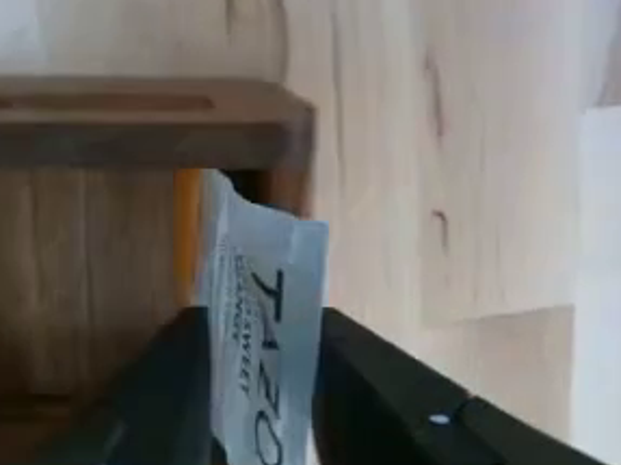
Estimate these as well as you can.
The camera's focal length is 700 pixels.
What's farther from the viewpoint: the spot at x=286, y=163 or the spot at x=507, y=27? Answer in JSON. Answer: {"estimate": "spot at x=507, y=27"}
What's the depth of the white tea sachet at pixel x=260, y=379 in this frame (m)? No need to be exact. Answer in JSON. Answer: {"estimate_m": 0.10}
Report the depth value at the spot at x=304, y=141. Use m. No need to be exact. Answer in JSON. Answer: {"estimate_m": 0.11}
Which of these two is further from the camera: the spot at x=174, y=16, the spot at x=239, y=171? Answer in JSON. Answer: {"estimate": "spot at x=174, y=16"}
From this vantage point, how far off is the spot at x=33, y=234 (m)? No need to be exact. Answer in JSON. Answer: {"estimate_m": 0.16}
